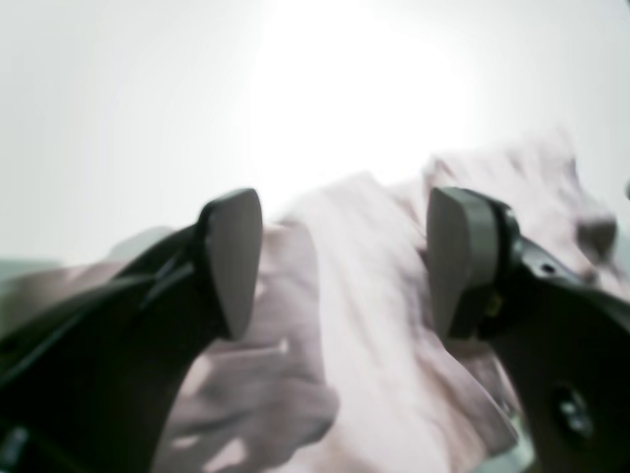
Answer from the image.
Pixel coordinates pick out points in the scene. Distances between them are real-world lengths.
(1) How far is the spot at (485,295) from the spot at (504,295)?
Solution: 4 mm
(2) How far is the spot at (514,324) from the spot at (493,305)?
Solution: 6 mm
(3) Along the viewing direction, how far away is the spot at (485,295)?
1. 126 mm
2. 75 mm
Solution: 2
